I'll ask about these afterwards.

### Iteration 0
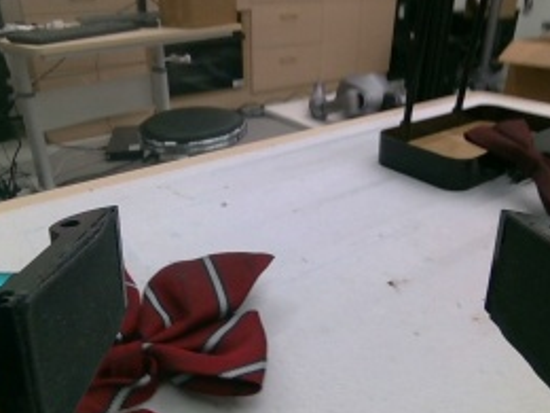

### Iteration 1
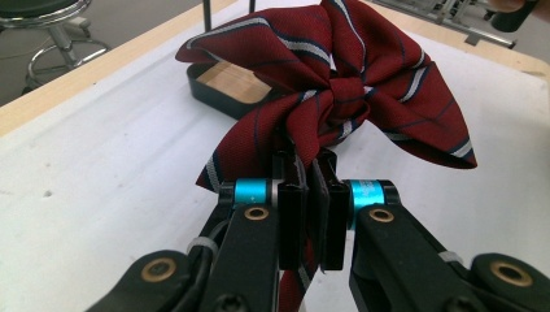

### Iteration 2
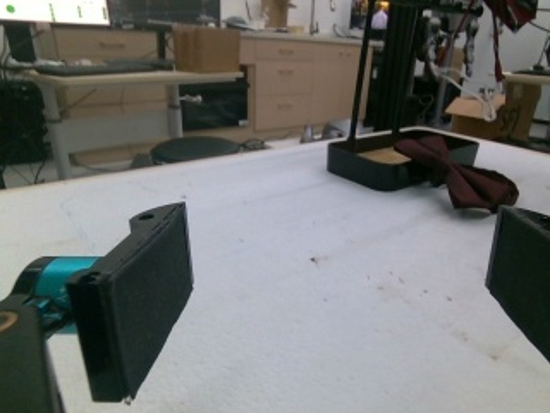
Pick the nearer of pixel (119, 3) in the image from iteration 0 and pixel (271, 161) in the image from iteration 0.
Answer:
pixel (271, 161) in the image from iteration 0
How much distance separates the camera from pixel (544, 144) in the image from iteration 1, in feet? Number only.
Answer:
1.1
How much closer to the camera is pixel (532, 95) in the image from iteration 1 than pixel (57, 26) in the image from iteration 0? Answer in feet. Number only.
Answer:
3.6
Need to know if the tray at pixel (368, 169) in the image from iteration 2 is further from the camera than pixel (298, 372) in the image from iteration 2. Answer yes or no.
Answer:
Yes.
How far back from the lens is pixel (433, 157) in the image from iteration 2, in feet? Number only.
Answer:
1.2
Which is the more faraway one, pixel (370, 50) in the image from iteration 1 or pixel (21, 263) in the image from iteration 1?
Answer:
pixel (21, 263) in the image from iteration 1
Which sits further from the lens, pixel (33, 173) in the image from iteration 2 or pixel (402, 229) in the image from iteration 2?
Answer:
pixel (33, 173) in the image from iteration 2
